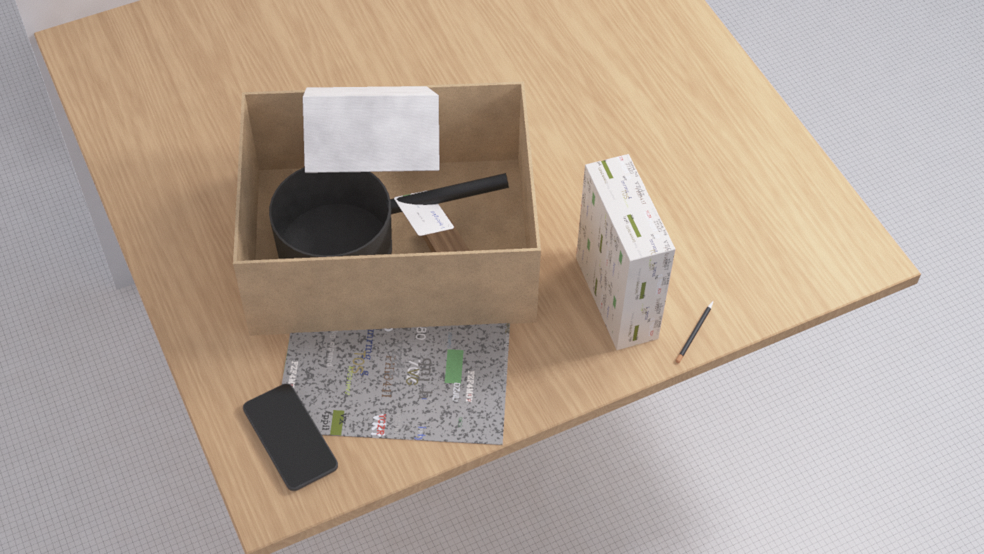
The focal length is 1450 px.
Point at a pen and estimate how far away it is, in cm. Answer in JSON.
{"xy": [694, 333], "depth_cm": 202.3}
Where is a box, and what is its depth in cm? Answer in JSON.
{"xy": [623, 251], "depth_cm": 185.9}
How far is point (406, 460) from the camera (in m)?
1.912
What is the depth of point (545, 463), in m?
2.722
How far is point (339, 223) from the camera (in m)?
2.129
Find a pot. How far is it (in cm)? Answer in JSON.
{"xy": [349, 211], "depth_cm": 214.1}
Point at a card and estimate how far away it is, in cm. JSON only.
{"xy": [425, 217], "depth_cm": 201.7}
